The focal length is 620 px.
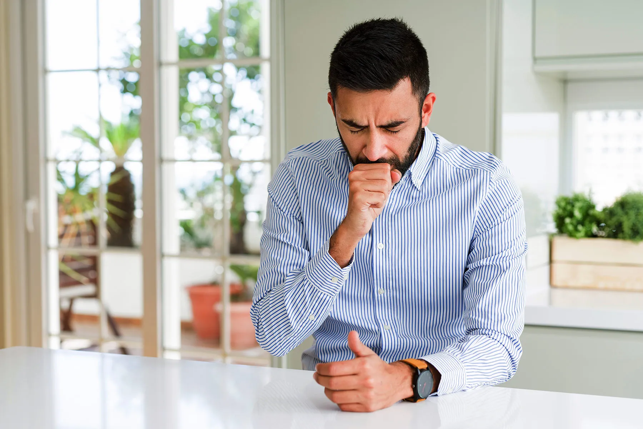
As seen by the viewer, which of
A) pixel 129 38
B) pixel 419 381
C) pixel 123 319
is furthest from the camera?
pixel 123 319

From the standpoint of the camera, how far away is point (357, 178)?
131 cm

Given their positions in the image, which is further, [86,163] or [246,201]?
[246,201]

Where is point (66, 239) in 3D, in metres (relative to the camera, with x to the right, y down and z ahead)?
(-2.35, 0.23, 5.67)

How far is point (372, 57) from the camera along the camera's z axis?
1.33 metres

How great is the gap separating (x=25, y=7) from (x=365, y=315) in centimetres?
251

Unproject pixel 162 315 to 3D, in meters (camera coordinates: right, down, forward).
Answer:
(-0.75, 0.47, 2.88)

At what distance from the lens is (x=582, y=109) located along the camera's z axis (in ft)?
8.95

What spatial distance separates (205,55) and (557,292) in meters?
4.25

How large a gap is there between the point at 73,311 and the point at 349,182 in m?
5.58

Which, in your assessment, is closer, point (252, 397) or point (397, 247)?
point (252, 397)

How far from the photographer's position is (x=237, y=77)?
4930 mm

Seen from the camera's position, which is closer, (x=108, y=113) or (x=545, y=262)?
(x=545, y=262)

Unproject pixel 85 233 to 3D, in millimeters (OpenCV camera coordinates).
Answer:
(-2275, 184, 5941)

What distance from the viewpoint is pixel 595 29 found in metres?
2.25

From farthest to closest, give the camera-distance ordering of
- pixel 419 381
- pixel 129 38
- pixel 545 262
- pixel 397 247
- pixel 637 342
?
pixel 129 38
pixel 545 262
pixel 637 342
pixel 397 247
pixel 419 381

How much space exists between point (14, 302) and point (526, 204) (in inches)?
97.9

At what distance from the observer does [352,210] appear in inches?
51.9

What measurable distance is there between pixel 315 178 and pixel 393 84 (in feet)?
1.21

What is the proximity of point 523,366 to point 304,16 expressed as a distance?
1.53m

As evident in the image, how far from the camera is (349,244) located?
1341 millimetres

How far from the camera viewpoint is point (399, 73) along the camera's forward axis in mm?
1329

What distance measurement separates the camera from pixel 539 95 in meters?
2.47
